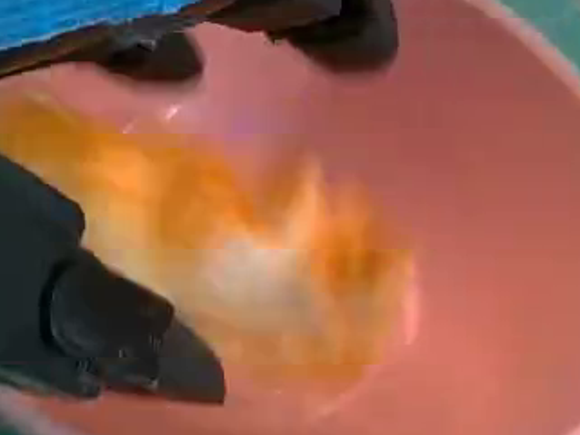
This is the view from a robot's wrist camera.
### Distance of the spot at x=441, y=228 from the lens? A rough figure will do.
0.23 meters

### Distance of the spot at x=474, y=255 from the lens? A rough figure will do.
0.23 meters

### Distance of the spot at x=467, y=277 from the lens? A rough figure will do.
0.22 meters

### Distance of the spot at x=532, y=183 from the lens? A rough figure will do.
0.22 meters

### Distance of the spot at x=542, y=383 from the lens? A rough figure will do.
0.18 meters

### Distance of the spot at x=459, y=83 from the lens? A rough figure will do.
0.23 meters

